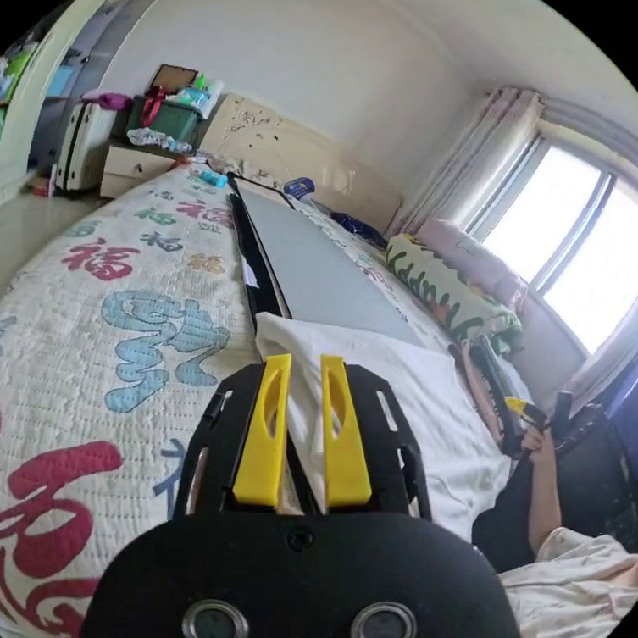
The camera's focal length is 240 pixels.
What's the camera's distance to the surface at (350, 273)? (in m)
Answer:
1.130 m.
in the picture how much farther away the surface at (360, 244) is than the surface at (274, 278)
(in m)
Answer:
1.714 m.
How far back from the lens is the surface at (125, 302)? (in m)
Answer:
0.351 m.
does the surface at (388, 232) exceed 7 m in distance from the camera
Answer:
No.
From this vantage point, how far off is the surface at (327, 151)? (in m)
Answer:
2.810 m.
